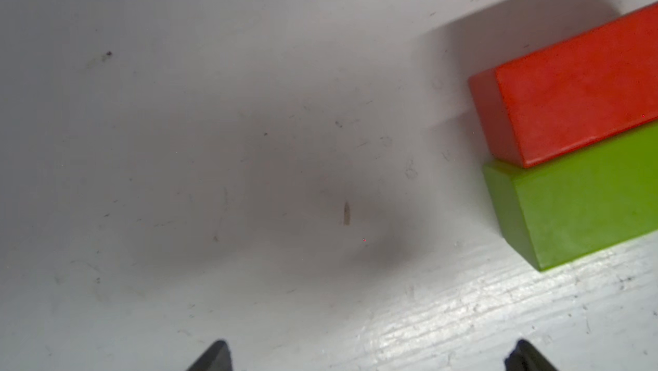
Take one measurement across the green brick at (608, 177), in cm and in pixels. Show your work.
True size ≈ 2.9 cm
Opposite edges: (599, 141), (626, 240)
Apparent size = sqrt((626 - 599)^2 + (240 - 141)^2) = 103 px
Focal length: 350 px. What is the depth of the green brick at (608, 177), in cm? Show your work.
Distance from the camera = focal length * true size / apparent size = 350 * 2.9 / 103 = 9.9 cm
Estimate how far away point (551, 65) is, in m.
0.098
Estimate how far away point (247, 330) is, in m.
0.140
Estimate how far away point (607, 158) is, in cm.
10.0
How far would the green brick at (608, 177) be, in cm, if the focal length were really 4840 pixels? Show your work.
Distance from the camera = focal length * true size / apparent size = 4840 * 2.9 / 103 = 136.3 cm
